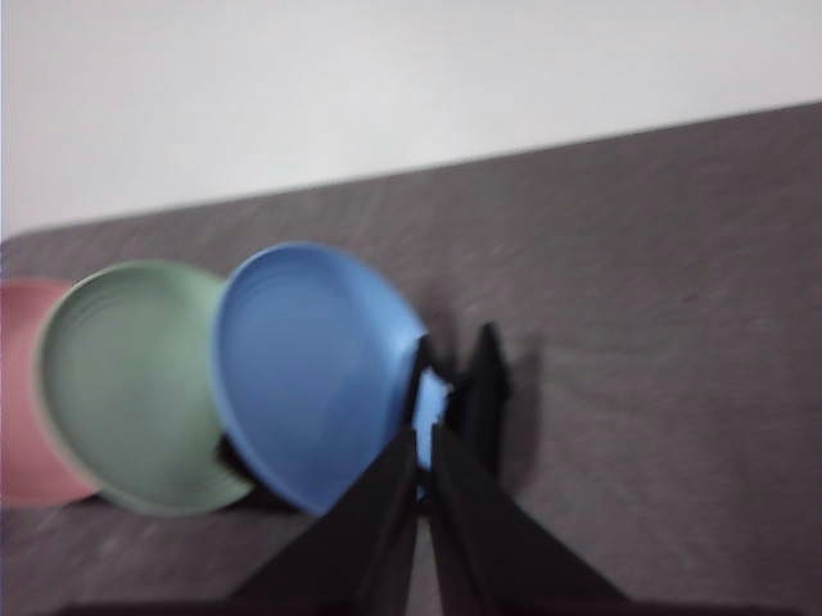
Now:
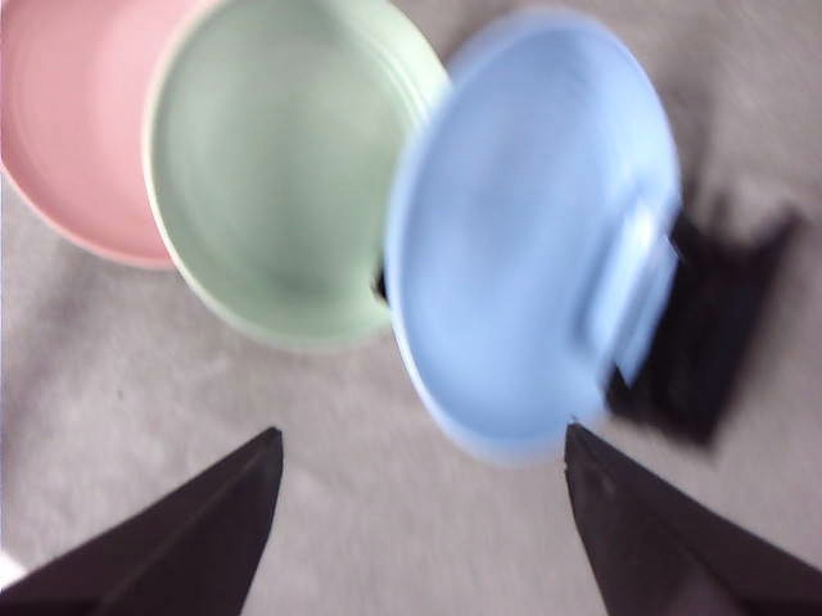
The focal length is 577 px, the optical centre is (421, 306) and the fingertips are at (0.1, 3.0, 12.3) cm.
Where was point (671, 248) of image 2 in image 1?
[437, 378]
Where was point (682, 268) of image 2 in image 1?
[452, 393]
